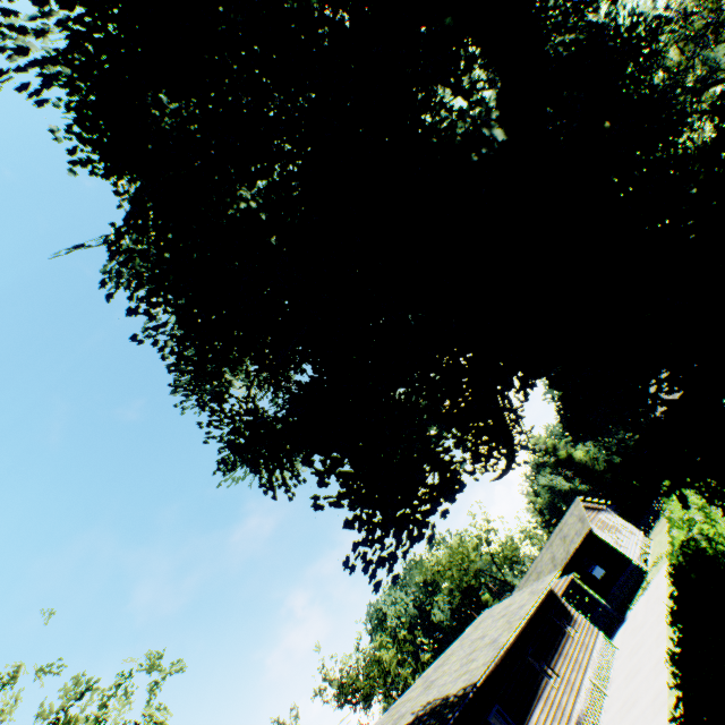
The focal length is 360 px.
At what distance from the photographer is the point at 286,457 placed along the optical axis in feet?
54.6

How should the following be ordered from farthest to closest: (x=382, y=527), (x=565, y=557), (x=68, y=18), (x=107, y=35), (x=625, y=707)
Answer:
(x=565, y=557)
(x=625, y=707)
(x=382, y=527)
(x=107, y=35)
(x=68, y=18)

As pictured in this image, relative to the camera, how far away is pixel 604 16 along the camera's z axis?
47.1 ft

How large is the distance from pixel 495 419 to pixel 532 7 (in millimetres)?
13830

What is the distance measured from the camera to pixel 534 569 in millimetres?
36125

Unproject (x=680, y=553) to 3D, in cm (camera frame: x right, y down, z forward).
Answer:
(951, 571, 1085)

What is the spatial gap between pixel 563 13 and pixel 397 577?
61.0ft

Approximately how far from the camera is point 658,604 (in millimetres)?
20094

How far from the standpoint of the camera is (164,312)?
12531 millimetres

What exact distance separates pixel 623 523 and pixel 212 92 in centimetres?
4649

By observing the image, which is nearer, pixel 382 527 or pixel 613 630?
pixel 382 527

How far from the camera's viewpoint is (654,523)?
4006 centimetres

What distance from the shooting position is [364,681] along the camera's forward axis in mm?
51969

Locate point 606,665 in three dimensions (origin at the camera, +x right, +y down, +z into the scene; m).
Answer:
(14.76, 18.33, 21.92)

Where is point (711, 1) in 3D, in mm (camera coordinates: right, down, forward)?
(20110, -20762, 20859)

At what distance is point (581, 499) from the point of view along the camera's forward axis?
118 ft

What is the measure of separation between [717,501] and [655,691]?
10307 mm

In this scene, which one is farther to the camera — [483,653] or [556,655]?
[556,655]

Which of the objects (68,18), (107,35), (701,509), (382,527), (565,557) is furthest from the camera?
(565,557)

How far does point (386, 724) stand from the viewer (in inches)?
623

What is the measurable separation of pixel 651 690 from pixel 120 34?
91.0 feet

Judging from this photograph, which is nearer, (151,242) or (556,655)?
(151,242)

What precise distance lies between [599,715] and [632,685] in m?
2.48
